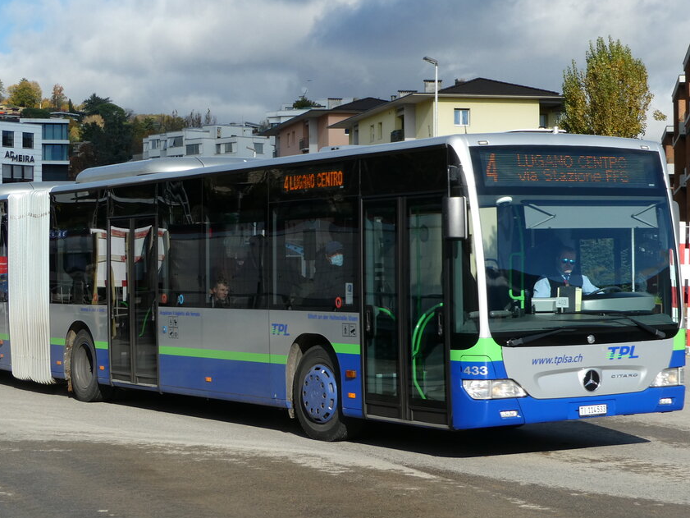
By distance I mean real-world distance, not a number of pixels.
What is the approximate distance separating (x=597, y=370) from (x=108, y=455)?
461cm

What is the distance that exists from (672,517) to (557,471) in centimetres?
213

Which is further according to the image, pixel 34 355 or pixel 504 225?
pixel 34 355

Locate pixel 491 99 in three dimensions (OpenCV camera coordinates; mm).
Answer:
(9338, -10121, 78016)

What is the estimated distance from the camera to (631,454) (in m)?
11.3

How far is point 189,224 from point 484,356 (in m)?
5.24

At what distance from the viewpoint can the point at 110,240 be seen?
53.9ft

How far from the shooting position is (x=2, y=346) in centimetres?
1985

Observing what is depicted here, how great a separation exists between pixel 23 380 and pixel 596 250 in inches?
501

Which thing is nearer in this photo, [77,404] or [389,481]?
[389,481]

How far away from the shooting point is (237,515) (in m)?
8.51

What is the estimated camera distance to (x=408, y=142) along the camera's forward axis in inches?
457

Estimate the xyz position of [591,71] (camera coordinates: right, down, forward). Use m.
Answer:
(13.21, -10.04, 65.84)

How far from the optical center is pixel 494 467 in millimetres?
10630

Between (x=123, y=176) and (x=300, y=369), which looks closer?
(x=300, y=369)

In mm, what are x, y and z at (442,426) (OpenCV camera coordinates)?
(854, 1464, 10773)

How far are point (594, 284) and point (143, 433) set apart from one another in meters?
5.27

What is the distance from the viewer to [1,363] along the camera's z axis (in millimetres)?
19887

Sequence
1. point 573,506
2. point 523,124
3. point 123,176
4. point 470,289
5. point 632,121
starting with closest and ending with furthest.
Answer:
point 573,506 < point 470,289 < point 123,176 < point 632,121 < point 523,124

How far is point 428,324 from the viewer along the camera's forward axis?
35.8 feet

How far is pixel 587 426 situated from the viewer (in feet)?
44.1

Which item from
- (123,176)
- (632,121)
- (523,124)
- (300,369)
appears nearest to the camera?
(300,369)

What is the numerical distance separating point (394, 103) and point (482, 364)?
67260mm
